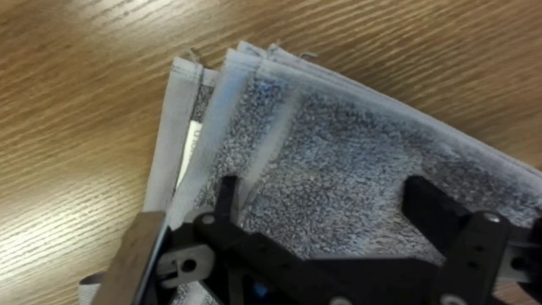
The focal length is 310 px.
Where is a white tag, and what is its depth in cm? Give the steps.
Position in the image: (194, 127)
Edges: (182, 177), (196, 121)
Span in the image = √((196 − 182)² + (177 − 121)²) = 58 px
Real span ≈ 3.1 cm
Depth = focal length × real span ÷ span in the image = 310 × 3.1 ÷ 58 = 16.6 cm
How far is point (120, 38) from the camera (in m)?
0.149
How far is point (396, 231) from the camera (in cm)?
17.2
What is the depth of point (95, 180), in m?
0.175
